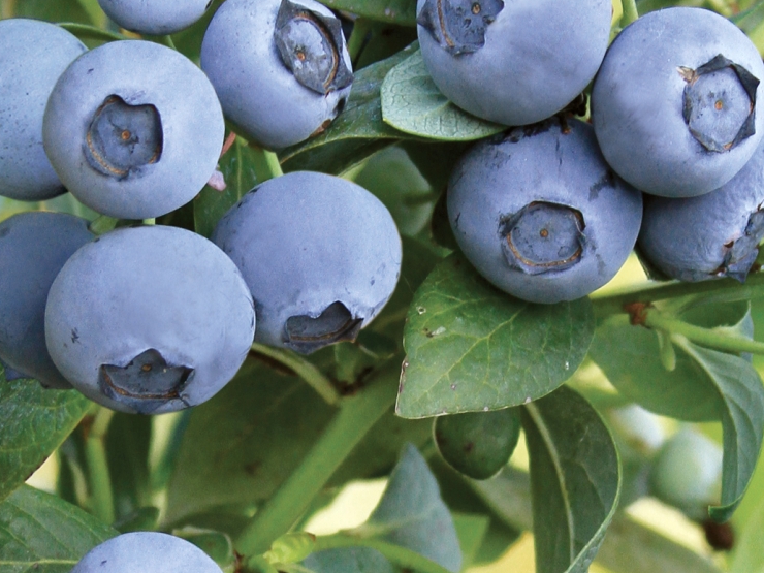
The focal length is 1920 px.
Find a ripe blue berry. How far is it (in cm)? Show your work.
Position in the image: (149, 319)
Edge pixels: (44, 322), (254, 316)
Size in the image = √((254 - 44)² + (322 - 316)²) = 210 px
Real size ≈ 1.6 cm
Depth = focal length × real size / size in the image = 1920 × 1.6 / 210 = 14.6 cm
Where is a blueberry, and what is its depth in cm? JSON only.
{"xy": [514, 20], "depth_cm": 14.8}
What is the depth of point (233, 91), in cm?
15.3
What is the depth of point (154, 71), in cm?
14.3
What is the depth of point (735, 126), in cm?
15.2
